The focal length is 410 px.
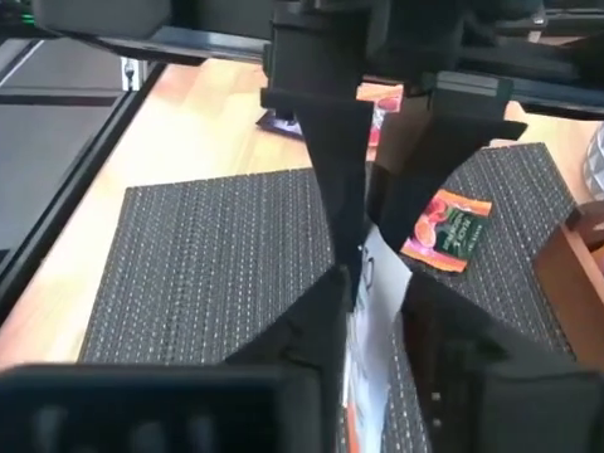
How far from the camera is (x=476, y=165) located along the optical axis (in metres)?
0.330

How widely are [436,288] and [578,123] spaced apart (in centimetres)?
34.3

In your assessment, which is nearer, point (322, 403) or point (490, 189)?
point (322, 403)

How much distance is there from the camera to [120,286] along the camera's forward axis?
30.9 cm

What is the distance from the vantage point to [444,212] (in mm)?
302

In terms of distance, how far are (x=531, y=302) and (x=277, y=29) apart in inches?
9.23

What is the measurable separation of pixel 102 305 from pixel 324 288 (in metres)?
0.258

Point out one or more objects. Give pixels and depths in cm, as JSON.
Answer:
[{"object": "mat", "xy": [500, 283], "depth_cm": 26.5}]

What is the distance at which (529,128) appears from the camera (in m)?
0.345

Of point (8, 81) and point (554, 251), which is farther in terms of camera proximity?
point (8, 81)

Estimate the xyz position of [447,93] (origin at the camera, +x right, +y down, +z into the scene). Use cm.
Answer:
(4.1, -3.8, 11.4)

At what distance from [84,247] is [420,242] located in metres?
0.260

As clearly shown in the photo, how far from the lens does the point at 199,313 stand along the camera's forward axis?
0.937 feet

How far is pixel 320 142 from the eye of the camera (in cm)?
12.4

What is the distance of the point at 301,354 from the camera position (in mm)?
64

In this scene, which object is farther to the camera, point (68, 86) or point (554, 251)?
point (68, 86)

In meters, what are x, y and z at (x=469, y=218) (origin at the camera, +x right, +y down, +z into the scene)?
(0.125, -0.006, 0.297)

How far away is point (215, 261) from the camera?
310 millimetres
